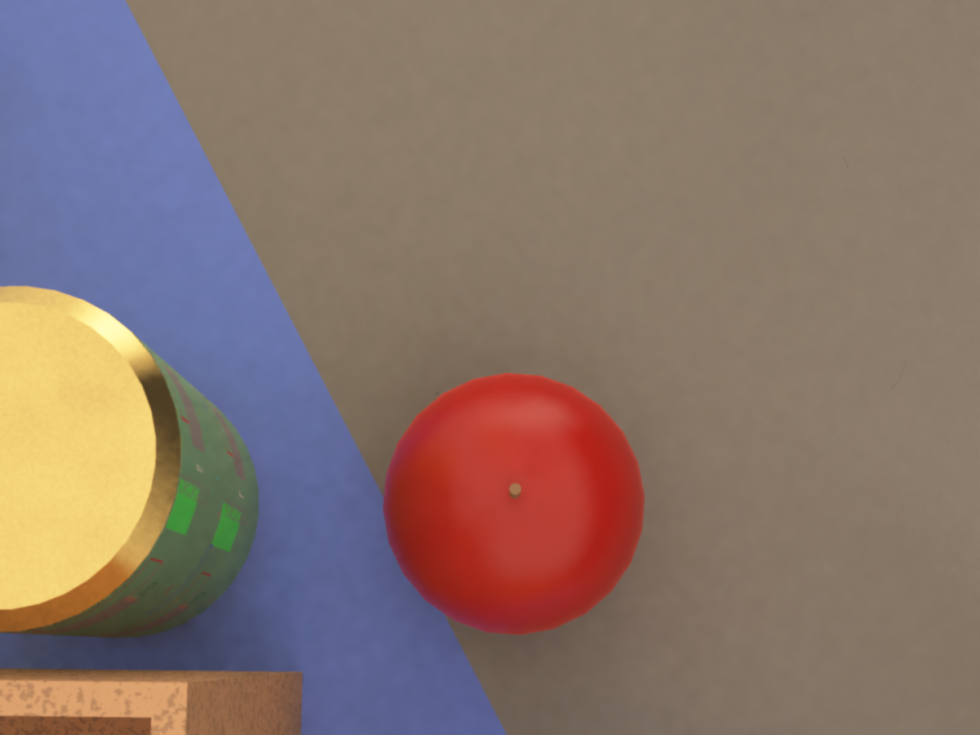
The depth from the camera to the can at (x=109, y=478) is 33.5 centimetres.
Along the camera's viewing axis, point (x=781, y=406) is 46.0 centimetres out.
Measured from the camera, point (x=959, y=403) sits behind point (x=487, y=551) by 6.0 centimetres.
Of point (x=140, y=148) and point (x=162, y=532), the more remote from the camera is point (x=140, y=148).
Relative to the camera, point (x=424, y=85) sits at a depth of 47.4 centimetres.
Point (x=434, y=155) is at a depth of 47.1 centimetres.
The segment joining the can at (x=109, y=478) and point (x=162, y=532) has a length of 1.4 centimetres.
